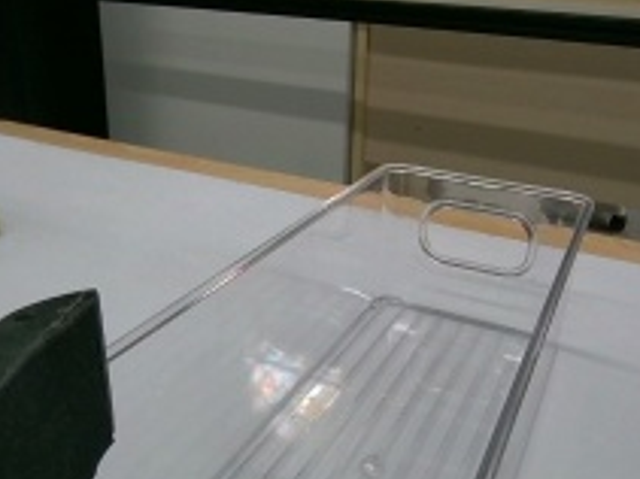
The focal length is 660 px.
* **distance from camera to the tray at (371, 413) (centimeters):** 25
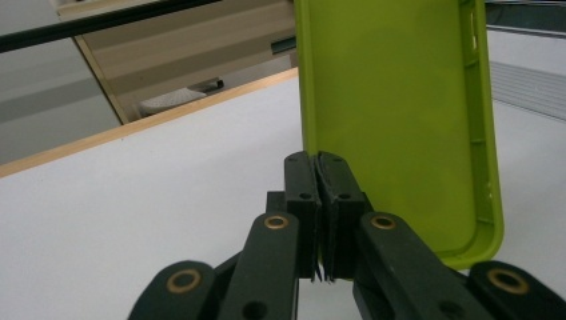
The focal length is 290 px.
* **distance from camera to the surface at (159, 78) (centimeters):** 134
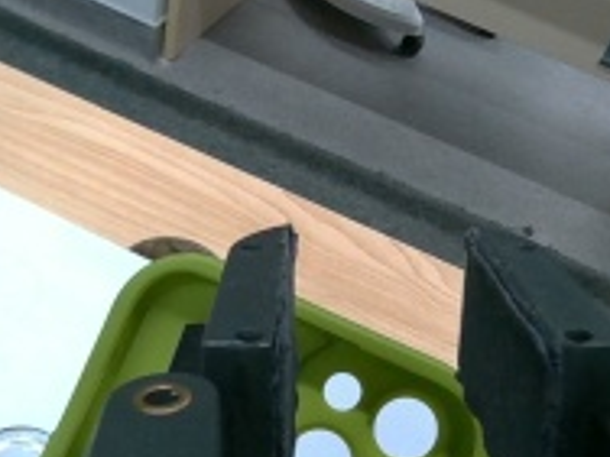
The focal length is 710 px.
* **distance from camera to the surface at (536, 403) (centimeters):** 8
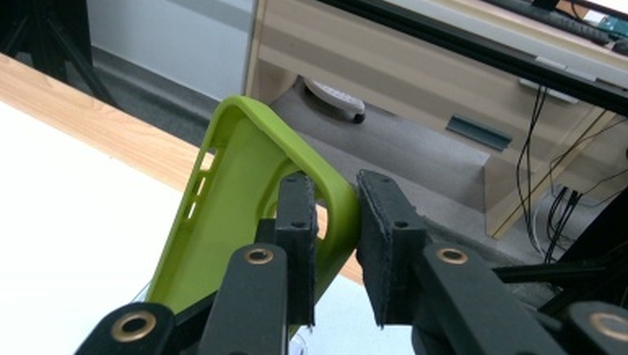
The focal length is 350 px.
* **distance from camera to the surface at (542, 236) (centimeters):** 145
